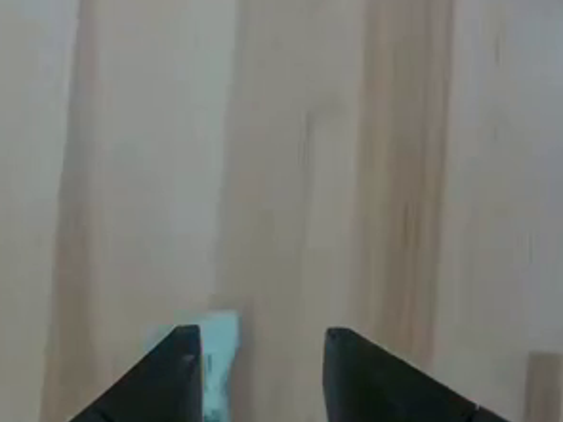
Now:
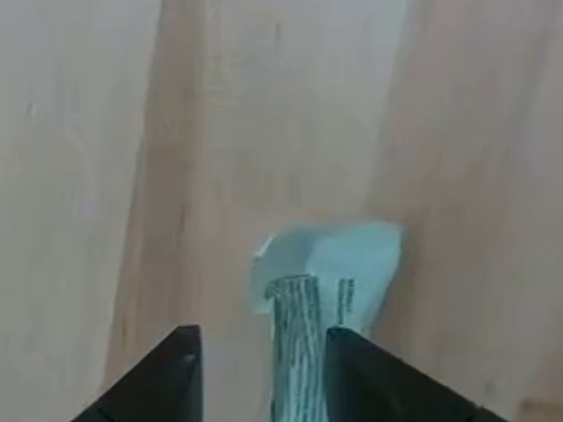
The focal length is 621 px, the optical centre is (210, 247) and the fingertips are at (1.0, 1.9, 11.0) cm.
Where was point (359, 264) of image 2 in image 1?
[213, 343]
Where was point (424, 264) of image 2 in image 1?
[255, 341]
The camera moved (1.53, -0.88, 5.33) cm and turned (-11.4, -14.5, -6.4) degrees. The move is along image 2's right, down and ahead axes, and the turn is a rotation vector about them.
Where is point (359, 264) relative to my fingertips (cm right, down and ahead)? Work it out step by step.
In image 1: (213, 343)
Lens distortion: small
Corrected for the turn = (213, 343) rotated by (11.4, 14.5, 6.4) degrees = (369, 228)
Parallax in y = 228 - 264 = -36 px
Pixels from centre = 228 - 247 = -19 px
Depth = (focal length · move down - pixels from centre · move ahead) / parallax = (621 · (-0.88) - (-19) · 5.33) / (-36) = (-546.48 - (-101.27)) / (-36) = -445.21 / (-36) = 12.4 cm
Right of the camera = (x - centre x) · depth / focal length = (359 - 210) · 12.4 / 621 = 3.0 cm
Down from the camera = (y - centre y) · depth / focal length = (264 - 247) · 12.4 / 621 = 0.3 cm
Offset = (right, down, depth) - fingertips = (3.0, 0.3, 12.4) - (1.0, 1.9, 11.0) = (2.0, -1.6, 1.4) cm
If I closed now, would that point be between the fingertips? no
